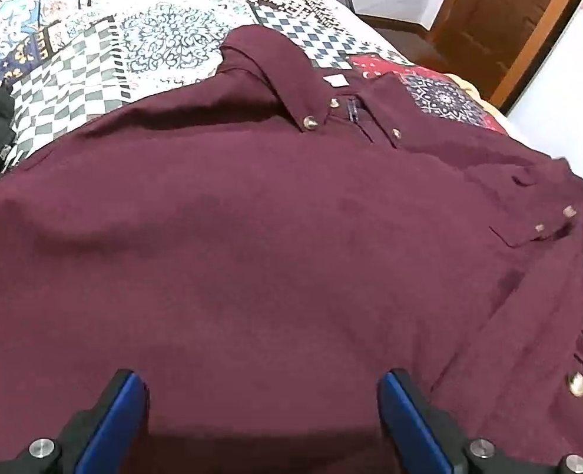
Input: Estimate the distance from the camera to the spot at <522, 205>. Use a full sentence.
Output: The photo places the spot at <522, 205> at a depth of 27 cm.
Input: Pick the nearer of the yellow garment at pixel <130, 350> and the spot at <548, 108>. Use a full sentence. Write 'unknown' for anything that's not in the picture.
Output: unknown
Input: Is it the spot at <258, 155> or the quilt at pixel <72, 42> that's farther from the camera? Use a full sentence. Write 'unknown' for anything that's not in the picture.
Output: Checking the spot at <258, 155> against the quilt at pixel <72, 42>, the farther from the camera turns out to be the quilt at pixel <72, 42>.
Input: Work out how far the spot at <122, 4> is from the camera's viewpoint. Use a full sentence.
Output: From the lens, the spot at <122, 4> is about 32 cm away.
